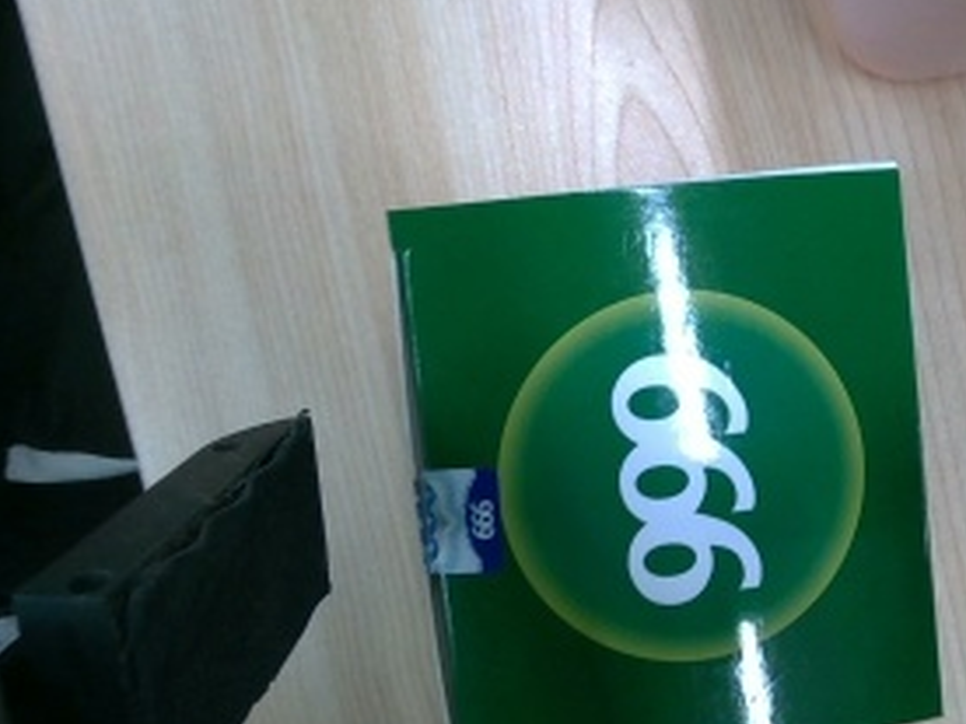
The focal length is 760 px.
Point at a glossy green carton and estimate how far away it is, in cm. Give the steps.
Position in the image: (656, 327)
Edges: (422, 500), (920, 448)
Size in the image = sqrt((920 - 422)^2 + (500 - 448)^2) = 501 px
Real size: about 7.4 cm
Depth = focal length * real size / size in the image = 760 * 7.4 / 501 = 11.2 cm
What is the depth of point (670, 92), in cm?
18.3
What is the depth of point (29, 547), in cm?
30.6
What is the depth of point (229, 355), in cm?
17.7
